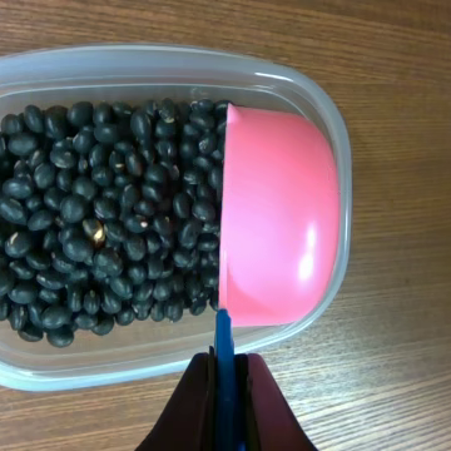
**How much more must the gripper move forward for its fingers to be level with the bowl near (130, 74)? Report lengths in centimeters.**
around 7.2 centimeters

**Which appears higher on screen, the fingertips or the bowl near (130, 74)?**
the bowl near (130, 74)

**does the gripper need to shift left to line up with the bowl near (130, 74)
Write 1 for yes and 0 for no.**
1

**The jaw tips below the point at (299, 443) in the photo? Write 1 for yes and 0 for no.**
0

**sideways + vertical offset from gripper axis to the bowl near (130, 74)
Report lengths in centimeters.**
left: 3.3 centimeters / up: 6.0 centimeters

